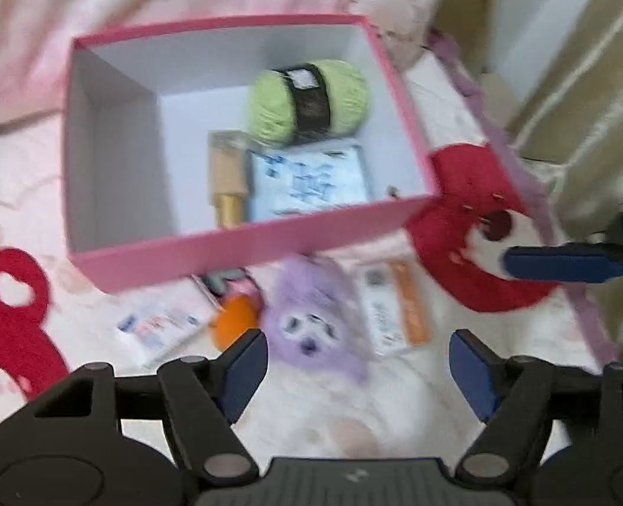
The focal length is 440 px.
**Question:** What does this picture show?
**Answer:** A black gripper is over a patterned blanket with a purple plush toy and other small items in front of an open pink box that holds green yarn and a few other things.

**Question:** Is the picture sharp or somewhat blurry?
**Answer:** It is somewhat blurry, with soft details.

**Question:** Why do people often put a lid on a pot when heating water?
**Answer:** The lid keeps heat in, so the water boils sooner.

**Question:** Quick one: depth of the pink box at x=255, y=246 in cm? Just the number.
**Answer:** 35.8

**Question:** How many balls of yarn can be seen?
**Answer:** There is one.

